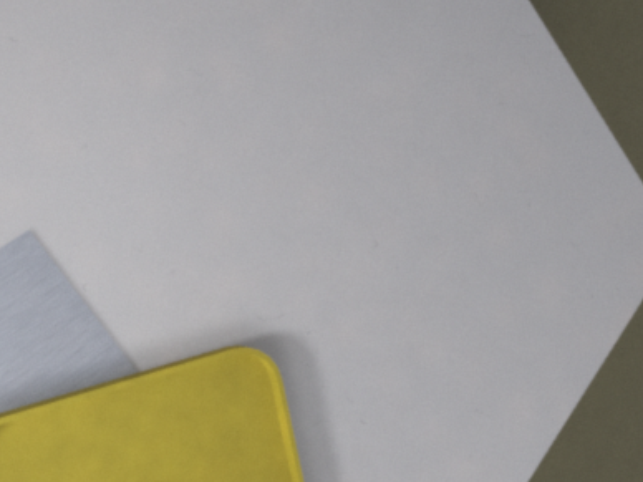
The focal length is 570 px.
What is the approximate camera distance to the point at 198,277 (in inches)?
16.57

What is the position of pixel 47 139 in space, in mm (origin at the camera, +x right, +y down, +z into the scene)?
(-189, -70, 373)

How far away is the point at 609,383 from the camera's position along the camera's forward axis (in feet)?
6.637

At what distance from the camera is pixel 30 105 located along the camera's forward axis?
0.369 metres

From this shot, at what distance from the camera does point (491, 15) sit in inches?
23.35

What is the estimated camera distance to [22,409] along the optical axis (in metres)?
0.341

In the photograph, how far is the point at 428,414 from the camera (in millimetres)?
522

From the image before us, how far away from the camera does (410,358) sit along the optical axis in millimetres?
516

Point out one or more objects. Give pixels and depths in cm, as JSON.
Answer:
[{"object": "tray", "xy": [116, 466], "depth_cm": 37.6}]

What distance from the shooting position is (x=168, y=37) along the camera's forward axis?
423 millimetres

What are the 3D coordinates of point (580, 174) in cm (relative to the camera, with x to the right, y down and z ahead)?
(27.0, -6.9, 64.4)

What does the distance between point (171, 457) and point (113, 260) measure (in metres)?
0.150
